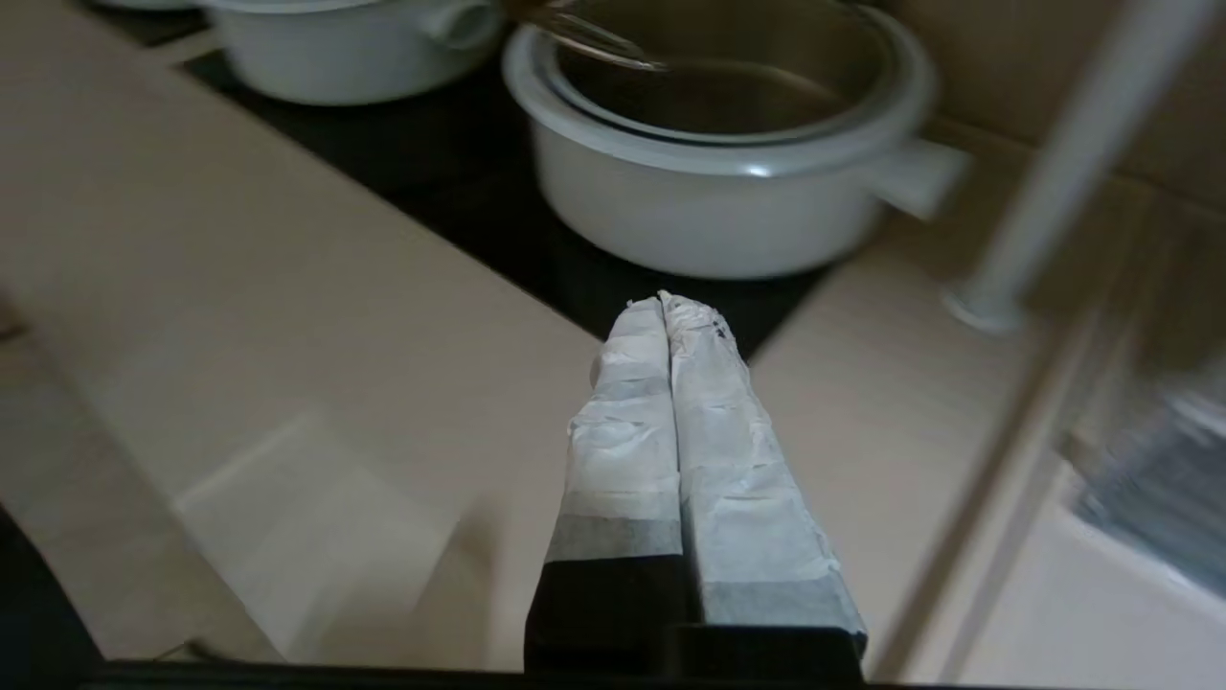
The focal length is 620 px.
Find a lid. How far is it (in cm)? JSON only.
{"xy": [781, 63], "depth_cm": 61.6}
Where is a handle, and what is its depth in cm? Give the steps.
Pixel: (913, 175)
Edges: (889, 152), (948, 192)
Apparent size = √((948 - 889)² + (192 - 152)²) = 71 px
Real size ≈ 5.3 cm
Distance from the camera = focal length × real size / apparent size = 620 × 5.3 / 71 = 46.3 cm
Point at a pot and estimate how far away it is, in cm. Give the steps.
Pixel: (321, 51)
Edges: (227, 52), (491, 52)
Apparent size = 491 - 227 = 264 px
Real size ≈ 27.6 cm
Distance from the camera = focal length × real size / apparent size = 620 × 27.6 / 264 = 64.8 cm
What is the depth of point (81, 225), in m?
0.536
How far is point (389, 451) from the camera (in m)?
0.364
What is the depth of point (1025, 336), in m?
0.424
